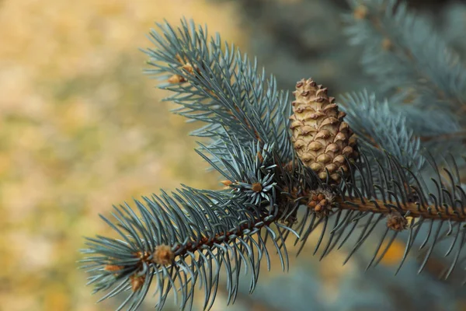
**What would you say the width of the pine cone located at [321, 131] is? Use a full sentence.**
The estimated width of the pine cone located at [321, 131] is 3.4 centimetres.

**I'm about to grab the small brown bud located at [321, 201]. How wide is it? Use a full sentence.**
Edge to edge, the small brown bud located at [321, 201] spans 1.6 centimetres.

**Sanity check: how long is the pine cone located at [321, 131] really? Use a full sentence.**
Along its longest axis, the pine cone located at [321, 131] measures 6.5 centimetres.

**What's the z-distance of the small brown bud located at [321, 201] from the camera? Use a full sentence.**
Seen from the camera, the small brown bud located at [321, 201] lies at a depth of 41.0 centimetres.

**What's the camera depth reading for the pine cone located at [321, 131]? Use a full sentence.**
The pine cone located at [321, 131] appears at a camera distance of 42.4 centimetres.

